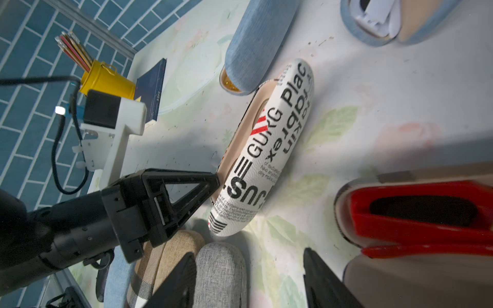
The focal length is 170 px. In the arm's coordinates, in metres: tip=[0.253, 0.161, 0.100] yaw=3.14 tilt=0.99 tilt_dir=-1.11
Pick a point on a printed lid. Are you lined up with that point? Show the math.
Printed lid: pixel (269, 149)
Where the gripper would land if lowered straight down: (303, 248)
Gap right in the image ~ 0.002 m
Gap up in the image ~ 0.071 m
Image right, in the arm's axes = (cos(yaw), sin(yaw)) = (cos(3.14), sin(3.14)) = (-1.000, 0.002)
Image up, in the arm's axes = (-sin(yaw), cos(yaw)) = (-0.002, -1.000)
Move = gap right * image right + gap up * image up = 0.002 * (-1.000, 0.002) + 0.071 * (-0.002, -1.000) = (-0.002, -0.071) m
New position = tip + move = (0.253, 0.161) + (-0.002, -0.071) = (0.251, 0.090) m
Length of the move = sqrt((-0.002)**2 + (-0.071)**2) = 0.071 m
Lined up (within 0.02 m)? 0.071 >= 0.02, so no
